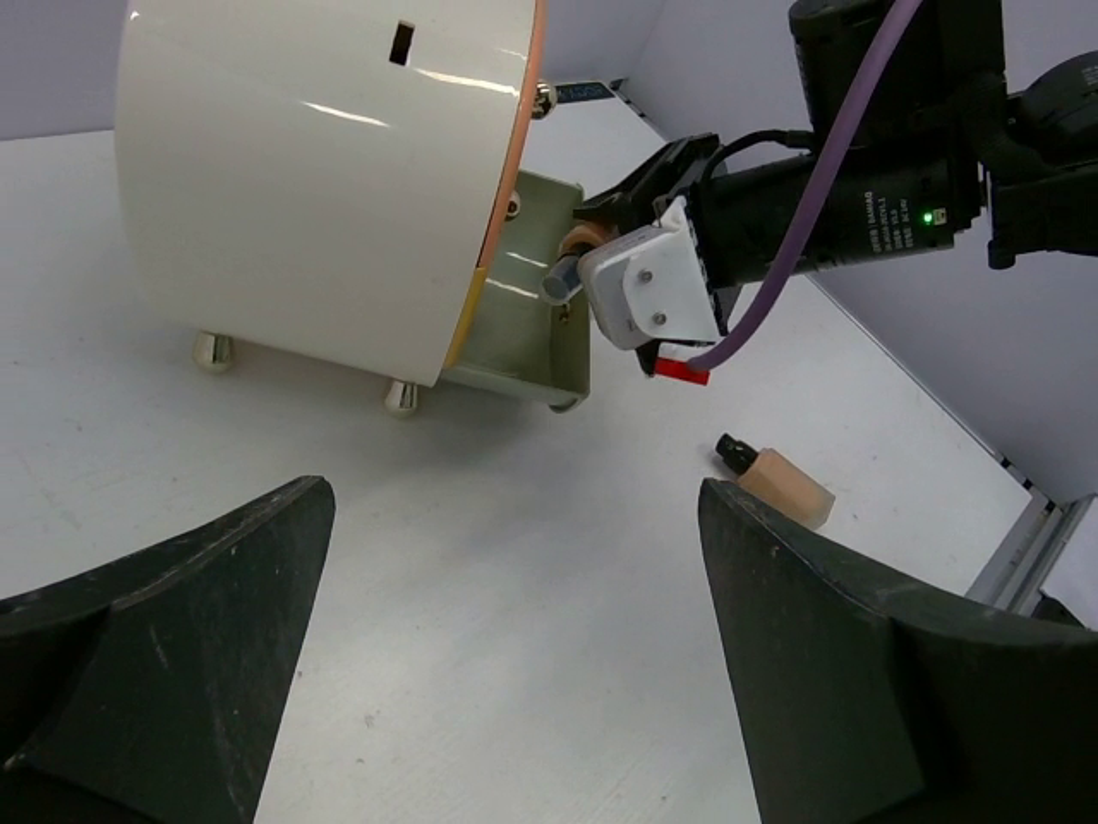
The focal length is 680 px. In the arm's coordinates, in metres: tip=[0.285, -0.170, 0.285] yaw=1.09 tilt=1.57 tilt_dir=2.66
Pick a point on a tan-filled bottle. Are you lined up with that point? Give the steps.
Tan-filled bottle: at (767, 476)
Spot straight below the gripper: (355, 760)
Offset right in the picture ≈ 0.277 m
Offset up in the picture ≈ 0.215 m
Picture right, in the arm's axes = (cos(yaw), sin(yaw)) = (cos(1.09), sin(1.09)) = (0.462, 0.887)
Picture up, in the arm's axes = (-sin(yaw), cos(yaw)) = (-0.887, 0.462)
Move = offset right · picture right + offset up · picture up = 0.277 · (0.462, 0.887) + 0.215 · (-0.887, 0.462) = (-0.063, 0.345) m
New position = tip + move = (0.285, -0.170) + (-0.063, 0.345) = (0.222, 0.175) m
Distance to move = √((-0.063)² + 0.345²) = 0.351 m
Lined up (within 0.02 m)? 0.351 ≥ 0.02, so no
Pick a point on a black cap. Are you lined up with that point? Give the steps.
Black cap: at (738, 454)
Spot straight below the gripper: (355, 760)
Offset right in the picture ≈ 0.257 m
Offset up in the picture ≈ 0.236 m
Picture right, in the arm's axes = (cos(yaw), sin(yaw)) = (cos(1.09), sin(1.09)) = (0.462, 0.887)
Picture up, in the arm's axes = (-sin(yaw), cos(yaw)) = (-0.887, 0.462)
Move = offset right · picture right + offset up · picture up = 0.257 · (0.462, 0.887) + 0.236 · (-0.887, 0.462) = (-0.091, 0.337) m
New position = tip + move = (0.285, -0.170) + (-0.091, 0.337) = (0.194, 0.167) m
Distance to move = √((-0.091)² + 0.337²) = 0.349 m
Lined up (within 0.02 m)? 0.349 ≥ 0.02, so no
